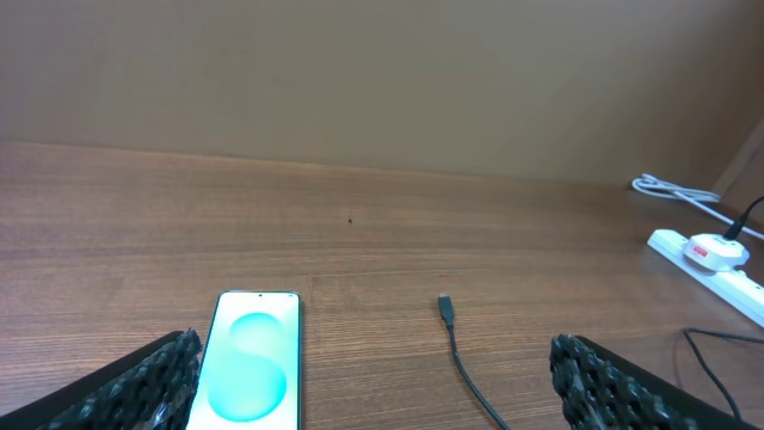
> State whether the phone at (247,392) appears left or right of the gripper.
left
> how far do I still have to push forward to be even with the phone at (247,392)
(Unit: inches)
4
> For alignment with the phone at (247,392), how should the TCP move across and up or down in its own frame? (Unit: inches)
left 4; down 6
